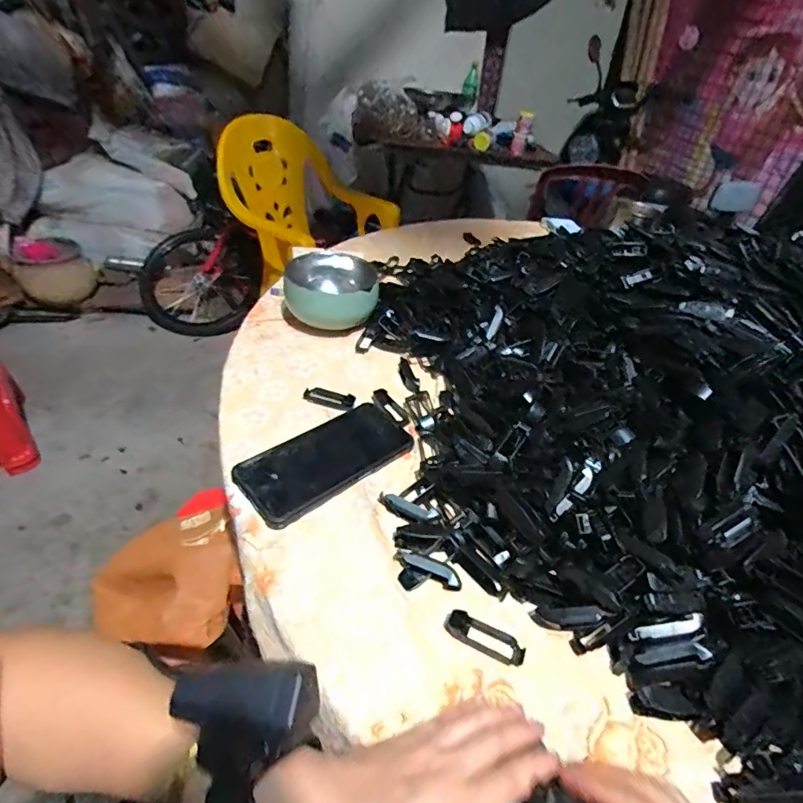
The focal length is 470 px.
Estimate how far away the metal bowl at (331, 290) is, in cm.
63.7
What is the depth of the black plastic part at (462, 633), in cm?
34.1
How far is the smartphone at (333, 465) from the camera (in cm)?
45.1
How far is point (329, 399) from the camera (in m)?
0.511
